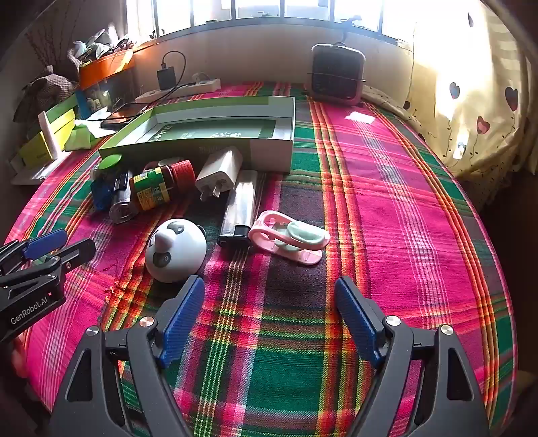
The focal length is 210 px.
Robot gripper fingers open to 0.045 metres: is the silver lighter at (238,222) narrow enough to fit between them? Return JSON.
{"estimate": true}

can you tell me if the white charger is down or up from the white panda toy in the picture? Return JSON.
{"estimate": "up"}

